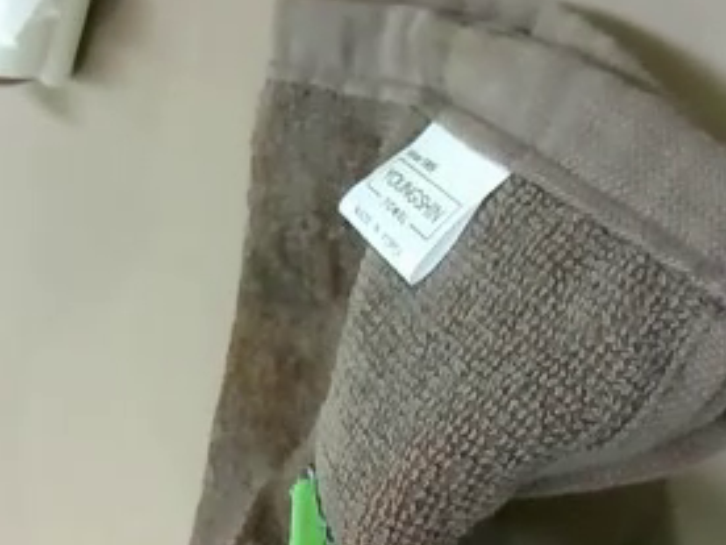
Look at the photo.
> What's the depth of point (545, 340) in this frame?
0.128 m
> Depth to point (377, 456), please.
0.129 m
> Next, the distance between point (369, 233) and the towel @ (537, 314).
0.034 m
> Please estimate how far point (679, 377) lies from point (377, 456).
0.042 m
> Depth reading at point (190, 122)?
0.265 m
